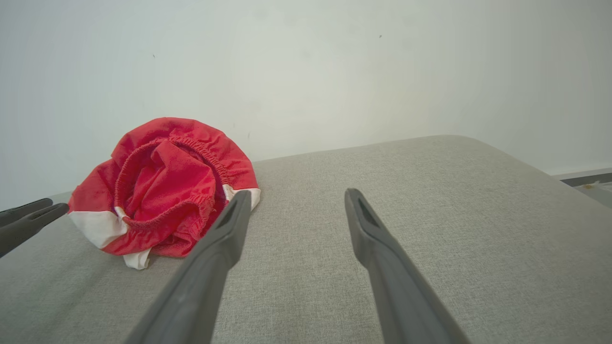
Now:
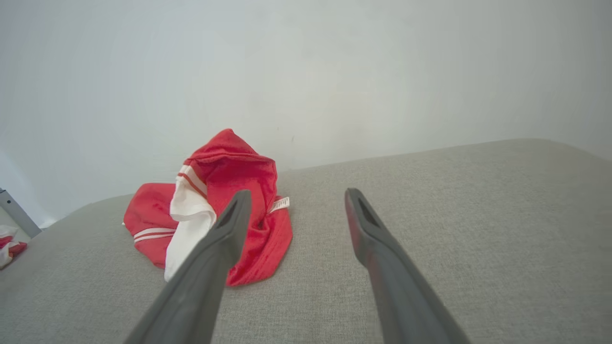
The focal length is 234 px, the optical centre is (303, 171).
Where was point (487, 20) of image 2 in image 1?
[416, 35]
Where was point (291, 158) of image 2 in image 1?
[247, 153]
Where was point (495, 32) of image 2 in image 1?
[422, 45]
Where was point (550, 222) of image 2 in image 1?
[444, 194]
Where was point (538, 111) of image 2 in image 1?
[458, 113]
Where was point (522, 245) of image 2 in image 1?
[421, 211]
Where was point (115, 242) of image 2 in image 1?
[65, 231]
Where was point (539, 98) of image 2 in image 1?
[459, 102]
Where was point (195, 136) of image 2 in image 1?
hidden
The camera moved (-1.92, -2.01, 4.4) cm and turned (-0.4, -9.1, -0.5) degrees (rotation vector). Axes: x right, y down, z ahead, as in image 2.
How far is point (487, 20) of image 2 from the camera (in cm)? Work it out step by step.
In image 1: (416, 35)
Lens distortion: too large to triangulate
Depth by eye ≈ 45.4 cm
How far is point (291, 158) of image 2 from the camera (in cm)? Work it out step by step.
In image 1: (247, 153)
Lens distortion: small
Corrected for the turn = (247, 153) rotated by (0.4, 9.1, 0.5) degrees = (285, 151)
Disparity in y = 151 − 158 = -7 px, too small to triangulate
Depth by eye ≈ 65.7 cm
